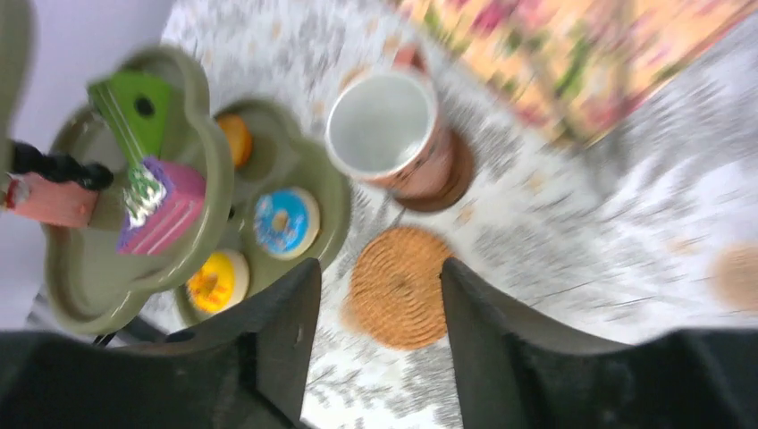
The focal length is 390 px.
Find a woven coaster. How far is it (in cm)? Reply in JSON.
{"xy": [398, 286], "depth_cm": 34.4}
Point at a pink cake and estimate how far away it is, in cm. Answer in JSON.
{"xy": [165, 211], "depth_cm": 25.2}
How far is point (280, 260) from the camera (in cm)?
39.6
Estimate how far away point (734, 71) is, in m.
0.275
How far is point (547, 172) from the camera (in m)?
0.314
